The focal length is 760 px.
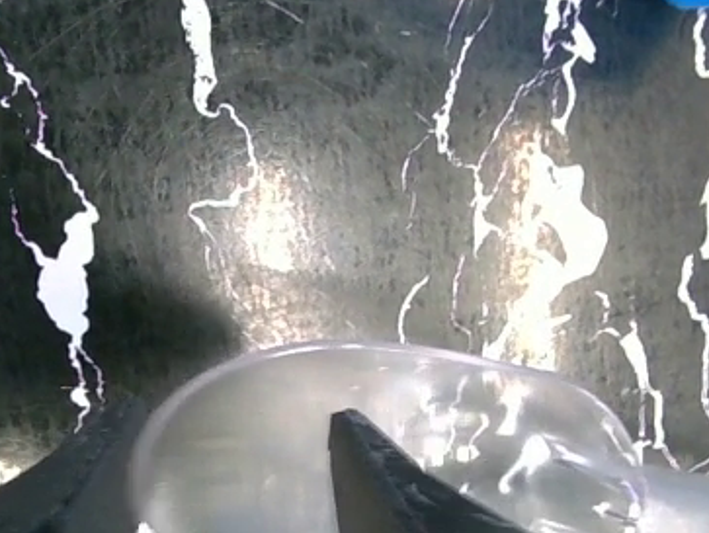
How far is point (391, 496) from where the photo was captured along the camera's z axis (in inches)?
3.89

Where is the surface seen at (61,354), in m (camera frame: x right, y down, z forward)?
(-0.065, 0.019, 0.161)

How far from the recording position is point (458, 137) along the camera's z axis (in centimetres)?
19.1

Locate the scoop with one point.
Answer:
(483,453)

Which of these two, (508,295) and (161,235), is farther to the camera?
(508,295)

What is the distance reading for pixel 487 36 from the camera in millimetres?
190

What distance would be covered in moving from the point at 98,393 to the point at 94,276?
2.7 centimetres

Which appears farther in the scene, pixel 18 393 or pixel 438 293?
pixel 438 293

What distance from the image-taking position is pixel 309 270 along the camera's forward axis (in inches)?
7.14

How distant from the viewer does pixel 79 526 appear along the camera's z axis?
3.52 inches

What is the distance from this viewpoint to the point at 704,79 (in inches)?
8.59

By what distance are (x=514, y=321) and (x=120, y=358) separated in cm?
10.3

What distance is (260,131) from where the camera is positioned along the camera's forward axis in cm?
17.1

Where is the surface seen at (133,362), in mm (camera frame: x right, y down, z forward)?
(-50, 22, 168)

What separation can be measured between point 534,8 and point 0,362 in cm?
14.9

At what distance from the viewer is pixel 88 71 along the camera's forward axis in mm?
154

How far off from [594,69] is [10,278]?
15.0cm

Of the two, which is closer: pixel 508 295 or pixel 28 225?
pixel 28 225
